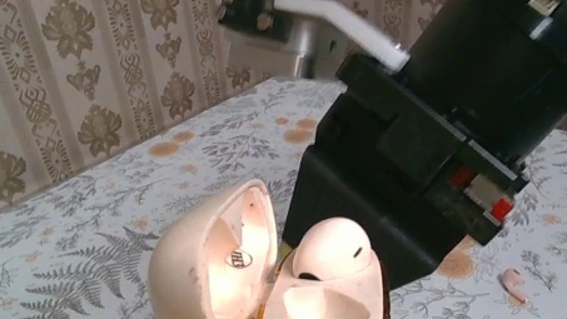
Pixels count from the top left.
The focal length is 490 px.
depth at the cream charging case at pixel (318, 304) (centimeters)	8.5
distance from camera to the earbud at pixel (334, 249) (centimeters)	9.4
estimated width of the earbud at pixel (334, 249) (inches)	0.6
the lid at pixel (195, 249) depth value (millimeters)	72
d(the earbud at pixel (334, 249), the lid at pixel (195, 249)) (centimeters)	3.1
